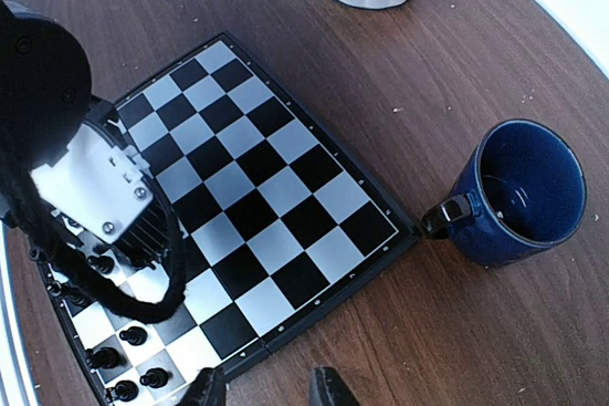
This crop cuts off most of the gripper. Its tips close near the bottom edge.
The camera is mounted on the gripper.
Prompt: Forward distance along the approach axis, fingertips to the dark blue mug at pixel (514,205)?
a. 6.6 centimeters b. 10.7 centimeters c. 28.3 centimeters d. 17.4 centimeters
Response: d.

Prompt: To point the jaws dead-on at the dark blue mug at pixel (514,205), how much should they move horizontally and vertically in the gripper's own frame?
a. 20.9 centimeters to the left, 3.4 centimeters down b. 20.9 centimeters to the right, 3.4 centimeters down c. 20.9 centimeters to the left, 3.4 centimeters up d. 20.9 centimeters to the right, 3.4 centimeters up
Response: b.

